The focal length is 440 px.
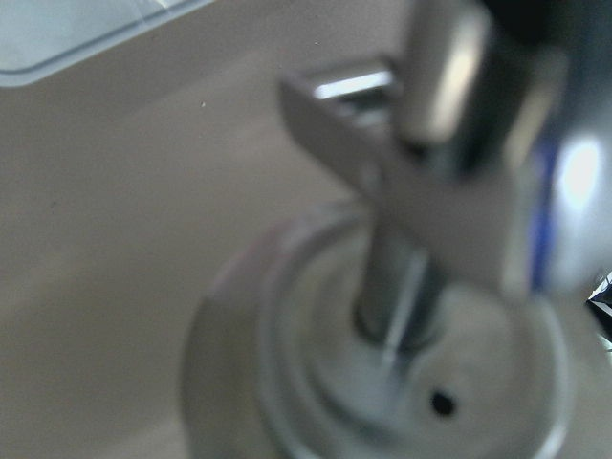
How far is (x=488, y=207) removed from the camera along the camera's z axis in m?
0.131

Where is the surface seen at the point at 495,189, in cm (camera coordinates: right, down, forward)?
(5.4, -1.1, 12.7)

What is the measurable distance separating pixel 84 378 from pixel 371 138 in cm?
30.1

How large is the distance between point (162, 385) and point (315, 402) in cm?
24.3

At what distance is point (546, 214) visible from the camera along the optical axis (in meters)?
0.142

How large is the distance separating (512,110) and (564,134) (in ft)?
0.074

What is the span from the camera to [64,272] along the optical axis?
10.60 inches

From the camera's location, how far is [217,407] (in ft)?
0.687

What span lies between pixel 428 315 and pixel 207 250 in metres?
0.180

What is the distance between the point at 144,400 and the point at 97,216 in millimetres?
198

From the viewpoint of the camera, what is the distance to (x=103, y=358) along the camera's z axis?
12.88 inches

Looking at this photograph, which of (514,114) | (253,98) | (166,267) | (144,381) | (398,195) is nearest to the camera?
(514,114)

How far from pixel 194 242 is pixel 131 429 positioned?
8.26 inches

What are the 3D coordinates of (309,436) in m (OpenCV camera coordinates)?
(0.001, 0.084, 0.177)

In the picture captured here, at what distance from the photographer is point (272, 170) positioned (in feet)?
0.981

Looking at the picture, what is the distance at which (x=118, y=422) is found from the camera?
1.247ft

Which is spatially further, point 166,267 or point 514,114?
point 166,267

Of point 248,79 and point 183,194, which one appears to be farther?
point 183,194

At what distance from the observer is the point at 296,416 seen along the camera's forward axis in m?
0.181

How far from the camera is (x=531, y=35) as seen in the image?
103 mm

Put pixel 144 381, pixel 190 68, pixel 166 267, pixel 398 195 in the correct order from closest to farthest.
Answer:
pixel 398 195 < pixel 190 68 < pixel 166 267 < pixel 144 381

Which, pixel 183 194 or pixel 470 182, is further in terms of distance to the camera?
pixel 183 194

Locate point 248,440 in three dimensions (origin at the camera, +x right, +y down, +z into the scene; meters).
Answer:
(-0.025, 0.091, 0.189)
